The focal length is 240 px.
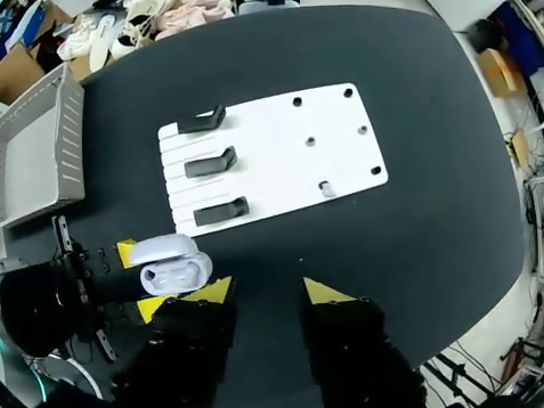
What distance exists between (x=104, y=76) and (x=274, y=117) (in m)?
0.332

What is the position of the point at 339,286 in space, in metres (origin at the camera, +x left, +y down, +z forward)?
(-0.093, 0.116, 0.312)

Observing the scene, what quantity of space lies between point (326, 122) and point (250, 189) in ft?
0.462

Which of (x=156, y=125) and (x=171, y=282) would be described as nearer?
(x=171, y=282)

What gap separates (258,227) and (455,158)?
35.9 centimetres

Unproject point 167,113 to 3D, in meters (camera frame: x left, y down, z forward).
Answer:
(0.157, -0.134, 0.316)

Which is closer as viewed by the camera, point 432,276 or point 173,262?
point 173,262

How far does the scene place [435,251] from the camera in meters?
0.321

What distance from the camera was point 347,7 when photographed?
1.111 ft

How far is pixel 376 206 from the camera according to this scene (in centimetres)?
31.9

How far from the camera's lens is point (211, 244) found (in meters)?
0.309

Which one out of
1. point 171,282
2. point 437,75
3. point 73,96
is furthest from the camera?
point 437,75

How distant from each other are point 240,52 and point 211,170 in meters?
0.203

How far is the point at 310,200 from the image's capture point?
1.015 feet

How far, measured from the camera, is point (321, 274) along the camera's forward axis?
12.30 inches

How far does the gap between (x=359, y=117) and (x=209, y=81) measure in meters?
0.231

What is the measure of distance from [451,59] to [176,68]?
0.557m

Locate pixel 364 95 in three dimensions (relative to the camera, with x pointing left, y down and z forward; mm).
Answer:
(-145, -167, 327)

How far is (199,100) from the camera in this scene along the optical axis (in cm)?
31.9

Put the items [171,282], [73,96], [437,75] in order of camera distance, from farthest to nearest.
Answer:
[437,75] > [73,96] > [171,282]

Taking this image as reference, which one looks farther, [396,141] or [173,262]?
[396,141]

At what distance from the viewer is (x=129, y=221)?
30.7 centimetres

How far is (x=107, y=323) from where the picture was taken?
14.4 centimetres
